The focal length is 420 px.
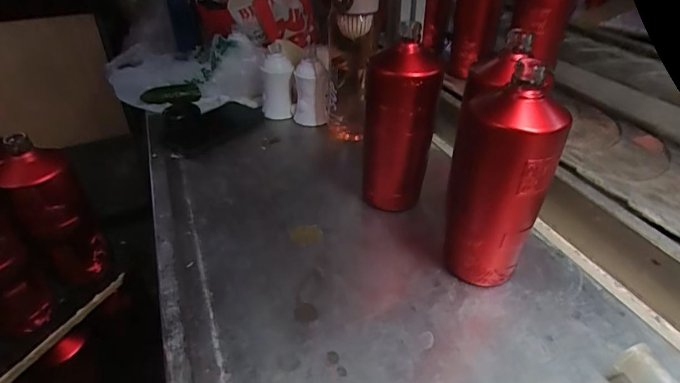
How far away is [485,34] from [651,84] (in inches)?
14.86

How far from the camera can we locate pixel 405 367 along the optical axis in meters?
0.363

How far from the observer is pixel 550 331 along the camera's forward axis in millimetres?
396

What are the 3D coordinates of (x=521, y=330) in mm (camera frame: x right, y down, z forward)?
(170, 130, 396)

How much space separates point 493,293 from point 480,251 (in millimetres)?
51

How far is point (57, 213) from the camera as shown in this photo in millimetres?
529

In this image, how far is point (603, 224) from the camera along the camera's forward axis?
19.43 inches

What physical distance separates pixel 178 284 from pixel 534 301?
36.1 cm

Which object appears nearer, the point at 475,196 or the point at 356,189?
the point at 475,196

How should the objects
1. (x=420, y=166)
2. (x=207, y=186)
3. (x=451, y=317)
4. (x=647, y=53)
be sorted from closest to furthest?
(x=451, y=317)
(x=420, y=166)
(x=207, y=186)
(x=647, y=53)

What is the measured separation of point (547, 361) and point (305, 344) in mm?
213

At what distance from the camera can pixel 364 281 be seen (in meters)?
0.442

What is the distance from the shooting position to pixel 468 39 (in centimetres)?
85.0

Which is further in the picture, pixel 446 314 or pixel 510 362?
pixel 446 314

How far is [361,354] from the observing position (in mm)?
373

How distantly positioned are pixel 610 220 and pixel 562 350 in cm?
18.1

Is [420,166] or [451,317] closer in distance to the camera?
[451,317]

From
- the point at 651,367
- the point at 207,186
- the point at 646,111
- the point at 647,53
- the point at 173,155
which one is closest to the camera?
the point at 651,367

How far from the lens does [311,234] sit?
20.43 inches

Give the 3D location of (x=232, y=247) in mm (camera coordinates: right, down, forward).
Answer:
(-127, 66, 499)

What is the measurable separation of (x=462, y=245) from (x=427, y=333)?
98 mm

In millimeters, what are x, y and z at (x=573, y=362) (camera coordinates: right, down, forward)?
(205, 150, 371)

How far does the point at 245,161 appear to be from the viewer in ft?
2.128
